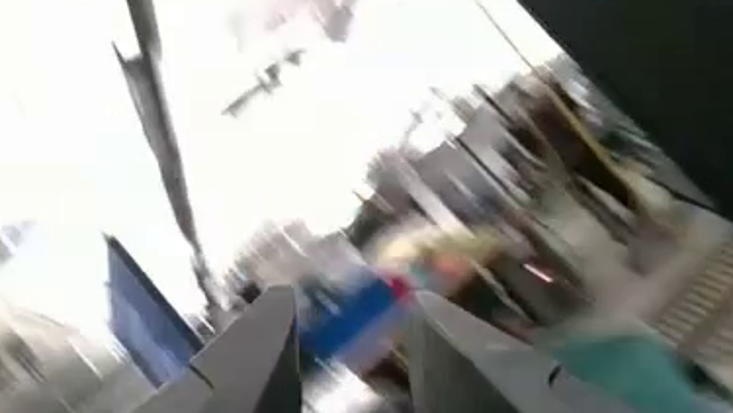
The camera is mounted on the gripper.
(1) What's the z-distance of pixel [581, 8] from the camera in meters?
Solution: 2.10 meters
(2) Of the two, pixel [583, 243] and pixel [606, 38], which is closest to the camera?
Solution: pixel [606, 38]
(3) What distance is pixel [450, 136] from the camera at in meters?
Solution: 5.65 meters
